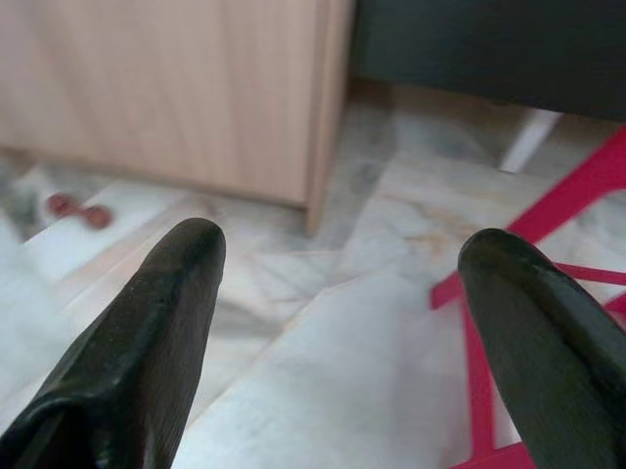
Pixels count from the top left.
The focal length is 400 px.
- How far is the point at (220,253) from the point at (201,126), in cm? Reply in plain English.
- Between the point at (220,253) and the point at (201,126), the distance is 48.0 centimeters.
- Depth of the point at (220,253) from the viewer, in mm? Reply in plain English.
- The distance between the lens and the point at (220,253) is 103 millimeters.
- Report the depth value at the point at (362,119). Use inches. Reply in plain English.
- Measured from the camera, the point at (362,119) is 35.6 inches away.
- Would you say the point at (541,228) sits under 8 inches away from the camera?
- no
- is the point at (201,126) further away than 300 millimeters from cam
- yes
